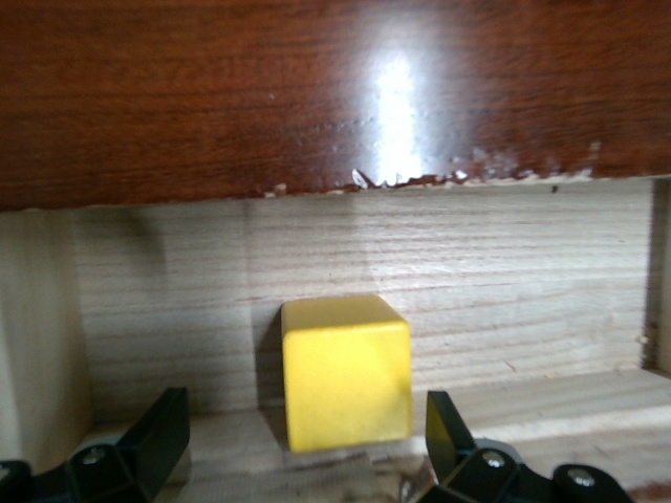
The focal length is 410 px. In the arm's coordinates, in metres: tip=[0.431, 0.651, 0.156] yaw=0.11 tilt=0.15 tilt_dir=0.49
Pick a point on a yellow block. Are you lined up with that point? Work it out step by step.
Yellow block: at (345, 369)
Going straight down, the gripper lands at: (311, 400)
Offset right in the picture ≈ 0.013 m
Offset up in the picture ≈ 0.015 m
Picture right, in the arm's axes = (cos(yaw), sin(yaw)) = (cos(0.11), sin(0.11)) = (0.994, 0.110)
Picture up, in the arm's axes = (-sin(yaw), cos(yaw)) = (-0.110, 0.994)
Move = offset right × picture right + offset up × picture up = 0.013 × (0.994, 0.110) + 0.015 × (-0.110, 0.994) = (0.011, 0.016) m
Target = tip + move = (0.431, 0.651) + (0.011, 0.016) = (0.442, 0.667) m
Length of the move = √(0.011² + 0.016²) = 0.019 m
Lined up (within 0.02 m)? 0.019 < 0.02, so yes
